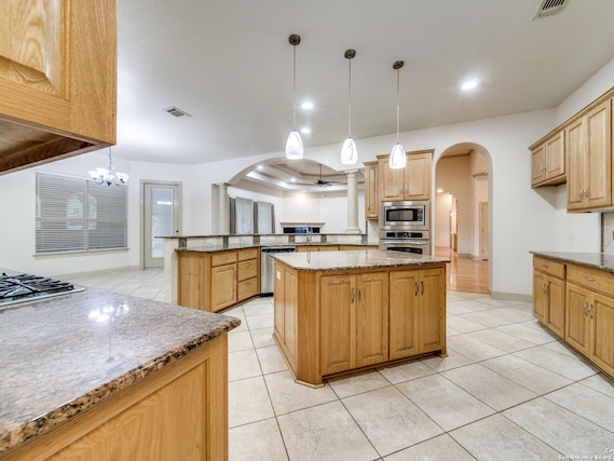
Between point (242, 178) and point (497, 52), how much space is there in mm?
5728

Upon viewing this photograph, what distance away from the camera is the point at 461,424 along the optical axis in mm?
1529

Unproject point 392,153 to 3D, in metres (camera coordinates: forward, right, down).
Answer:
(2.73, 0.90, -0.81)

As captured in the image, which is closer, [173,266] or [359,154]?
[173,266]

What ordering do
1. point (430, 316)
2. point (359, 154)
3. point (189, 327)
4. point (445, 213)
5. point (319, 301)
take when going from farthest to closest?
point (445, 213)
point (359, 154)
point (430, 316)
point (319, 301)
point (189, 327)

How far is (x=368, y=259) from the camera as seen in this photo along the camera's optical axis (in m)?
2.35

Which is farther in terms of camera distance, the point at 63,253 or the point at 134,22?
the point at 63,253

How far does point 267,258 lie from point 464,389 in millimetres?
3055

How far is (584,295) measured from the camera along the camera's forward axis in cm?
217

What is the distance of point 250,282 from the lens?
161 inches

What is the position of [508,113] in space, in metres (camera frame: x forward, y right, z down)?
(3.87, 3.03, -1.75)

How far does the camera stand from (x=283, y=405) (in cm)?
171

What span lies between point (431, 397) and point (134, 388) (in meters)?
1.90

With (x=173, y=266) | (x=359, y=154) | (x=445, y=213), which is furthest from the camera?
(x=445, y=213)

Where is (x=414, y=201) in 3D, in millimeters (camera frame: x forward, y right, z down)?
(4110, 1725, -464)

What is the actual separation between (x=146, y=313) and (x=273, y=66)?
274 centimetres

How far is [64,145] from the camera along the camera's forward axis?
79cm

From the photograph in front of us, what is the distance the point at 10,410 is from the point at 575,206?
4185 mm

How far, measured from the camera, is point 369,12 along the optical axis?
6.72ft

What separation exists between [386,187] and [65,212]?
20.9 ft

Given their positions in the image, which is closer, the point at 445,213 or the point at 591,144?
the point at 591,144

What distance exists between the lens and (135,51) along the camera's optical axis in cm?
247

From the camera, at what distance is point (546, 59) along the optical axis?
2651 mm
